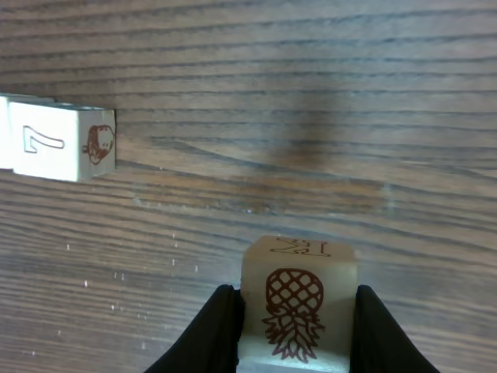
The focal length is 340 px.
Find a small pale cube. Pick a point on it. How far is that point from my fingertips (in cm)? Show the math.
Where the fingertips would meet: pixel (282, 306), depth ≈ 9.5 cm
Small pale cube: pixel (64, 140), depth ≈ 13.7 cm
Ahead = object depth − fingertip depth = 13.7 − 9.5 = 4.2 cm
Right of the fingertips ≈ -9.0 cm
Down from the fingertips ≈ -5.3 cm
Distance = √(ahead² + right² + down²) = √(4.2² + (-9.0)² + (-5.3)²) = 11.3 cm
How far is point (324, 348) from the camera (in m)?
0.089
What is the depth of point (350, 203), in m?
0.166
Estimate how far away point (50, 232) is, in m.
0.181
